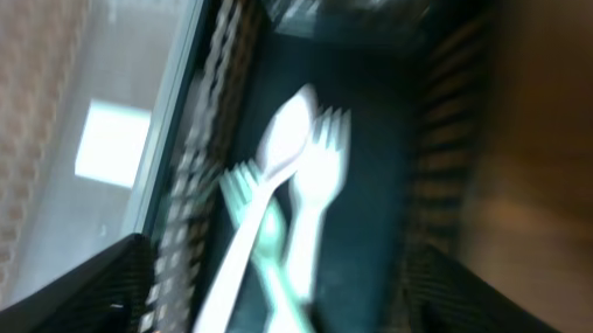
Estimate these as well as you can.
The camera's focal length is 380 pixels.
Query: Would the hand remain short of the white utensil at (318, 181) following a 7 in forward move along its axis?
Result: no
Query: Left or right of the gripper: the white utensil at (318, 181)?
Result: right
Query: lateral offset of the fork at (239, 180) from the gripper fingers, in inches? Number only. Use signs: + is left.
Result: 0.9
Query: how far forward along the tool axis is the black basket at (411, 84) relative to the finger tips
(in inches) Number only.
Result: 6.1
Query: For alignment with the black basket at (411, 84), is a rightward move of the end effector required?
Result: yes
Query: Camera-to-fork at (239, 180) range, in inches? Number only.
Result: 9.1
